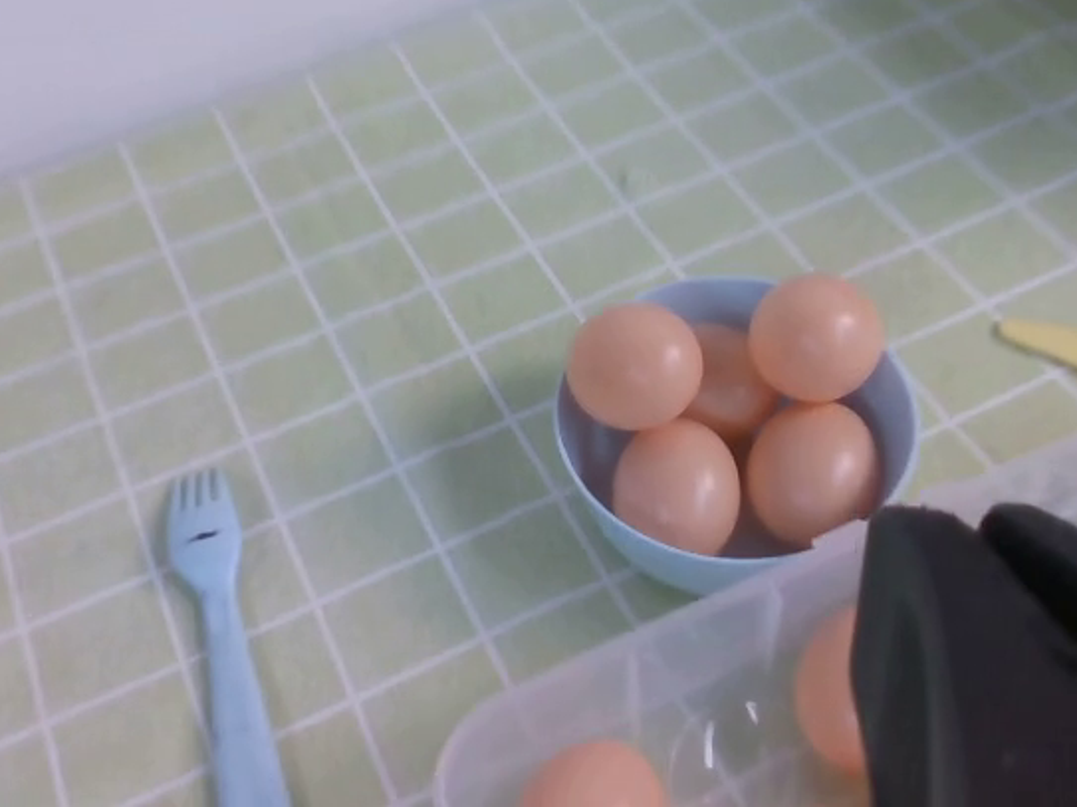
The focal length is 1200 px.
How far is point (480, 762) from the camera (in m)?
0.35
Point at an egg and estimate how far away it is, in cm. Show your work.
Location: (818, 340)
Edge pixels: (750, 338), (883, 338)
Size in the image = 883 - 750 = 133 px
Physical size ≈ 4.4 cm
Depth = focal length * physical size / size in the image = 1200 * 4.4 / 133 = 39.7 cm
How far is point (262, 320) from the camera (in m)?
0.55
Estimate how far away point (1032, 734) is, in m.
0.08
